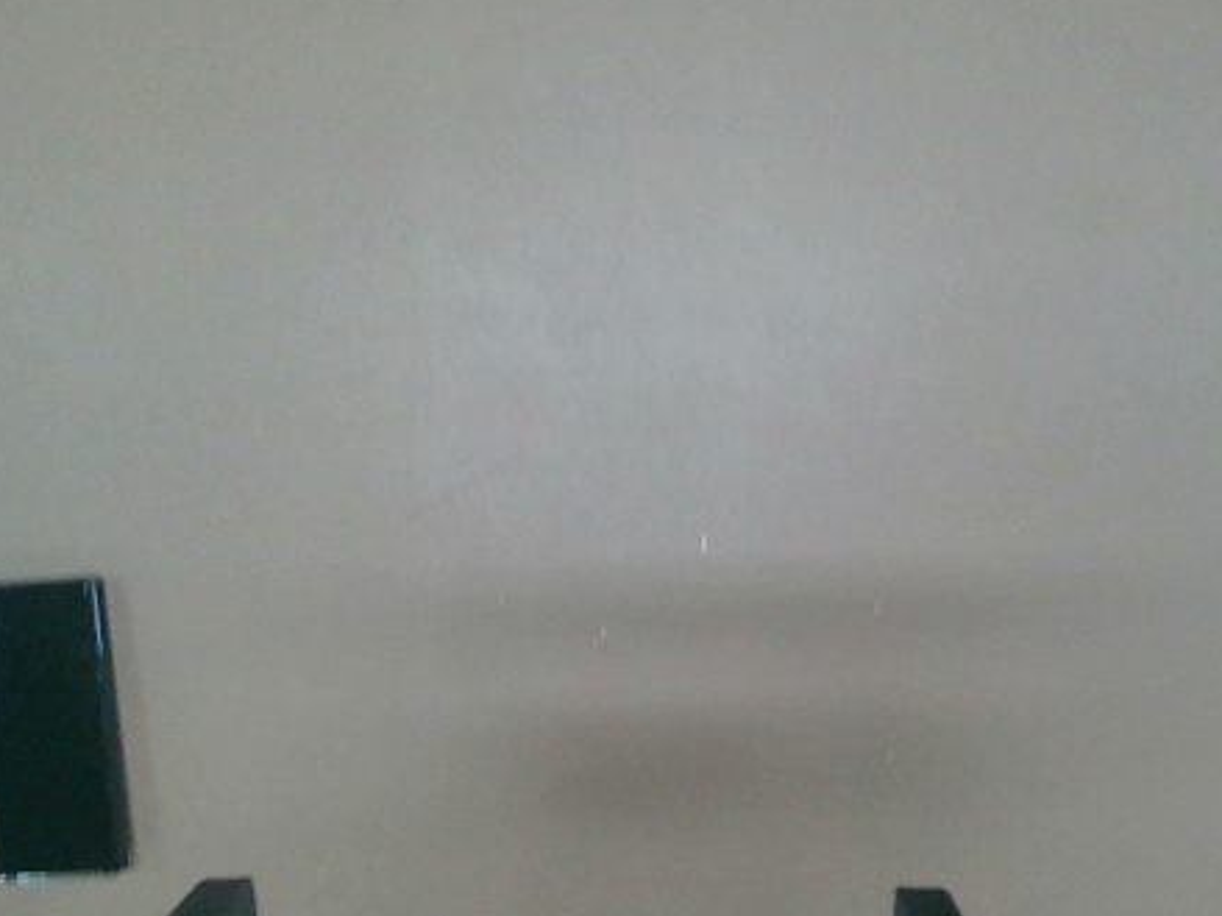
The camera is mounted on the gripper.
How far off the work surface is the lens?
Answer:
roughly 21.7 inches
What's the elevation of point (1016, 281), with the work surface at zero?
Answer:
roughly 0.0 inches
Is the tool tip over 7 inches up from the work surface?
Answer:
yes
